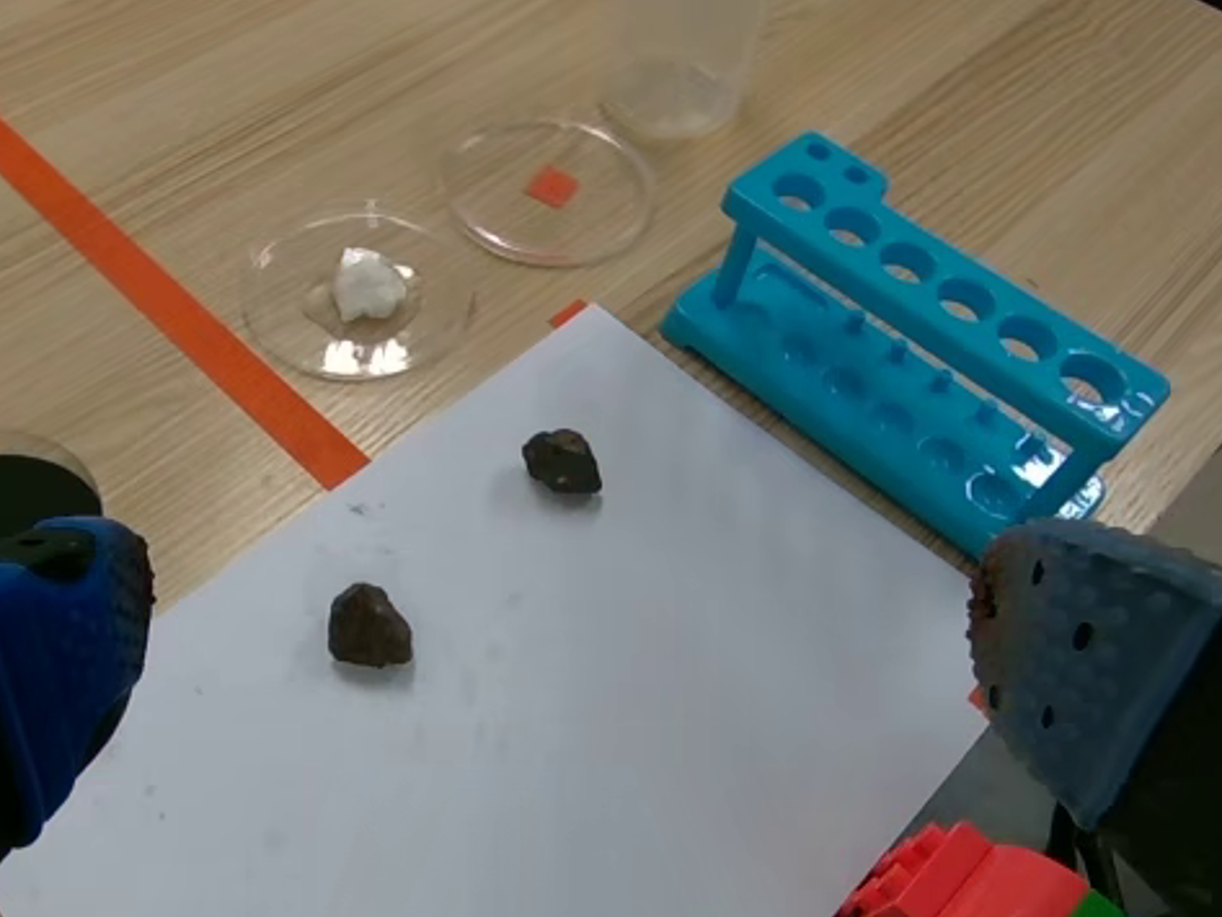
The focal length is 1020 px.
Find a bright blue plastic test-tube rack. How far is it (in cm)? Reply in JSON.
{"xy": [809, 350], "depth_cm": 38.2}
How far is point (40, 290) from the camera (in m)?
0.40
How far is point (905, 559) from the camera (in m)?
0.35
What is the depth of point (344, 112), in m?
0.46
